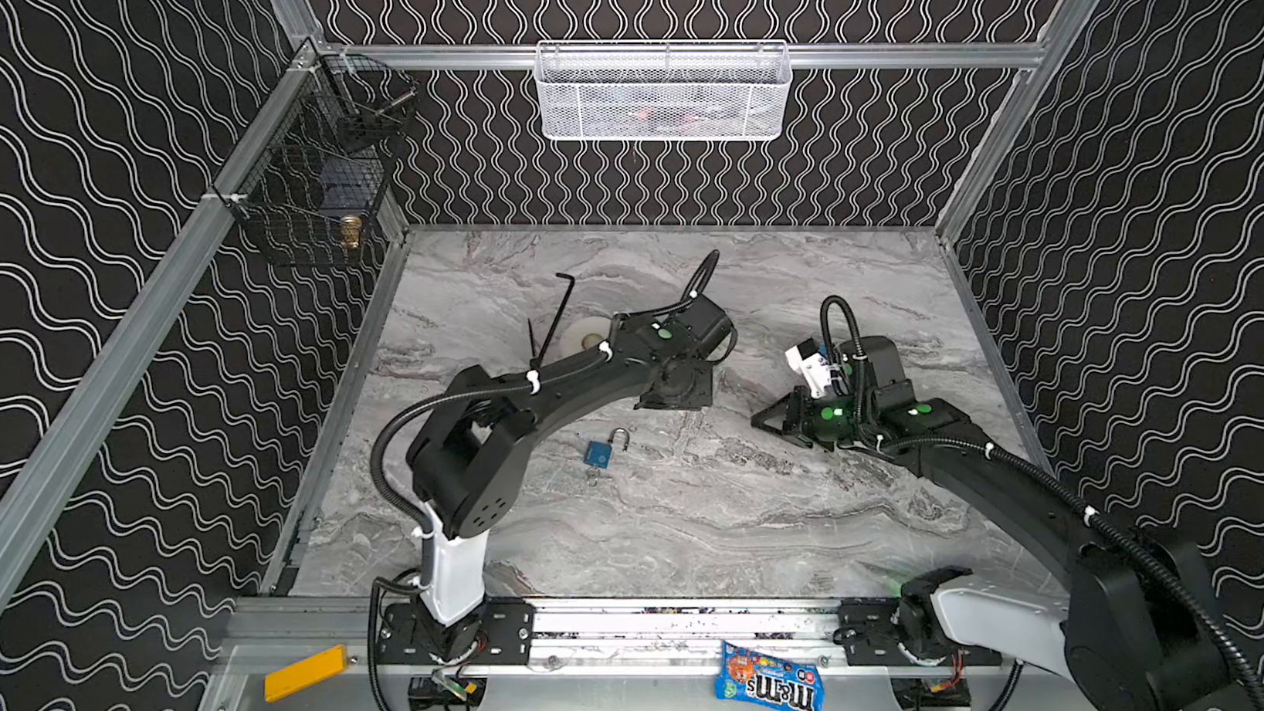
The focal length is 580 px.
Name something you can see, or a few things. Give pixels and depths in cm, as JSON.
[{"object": "blue padlock", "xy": [597, 453], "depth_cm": 90.9}, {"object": "white mesh basket", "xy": [712, 97], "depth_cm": 95.8}, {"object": "brass item in black basket", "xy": [348, 223], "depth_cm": 82.4}, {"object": "black hex key", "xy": [563, 303], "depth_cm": 109.8}, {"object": "black wire basket", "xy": [320, 182], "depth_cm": 92.5}]
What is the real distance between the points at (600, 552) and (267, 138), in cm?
74.0
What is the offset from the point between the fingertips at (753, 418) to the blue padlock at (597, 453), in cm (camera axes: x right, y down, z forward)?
-23.1, 7.3, 7.7
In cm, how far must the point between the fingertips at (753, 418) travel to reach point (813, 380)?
10.9
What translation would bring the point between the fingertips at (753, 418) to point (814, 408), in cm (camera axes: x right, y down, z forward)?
6.2, -3.1, -8.7
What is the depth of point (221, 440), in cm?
74.7
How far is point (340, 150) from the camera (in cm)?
92.0
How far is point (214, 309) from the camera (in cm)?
73.5
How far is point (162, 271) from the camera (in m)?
0.638
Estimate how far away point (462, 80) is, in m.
1.014
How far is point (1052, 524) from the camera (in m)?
0.472
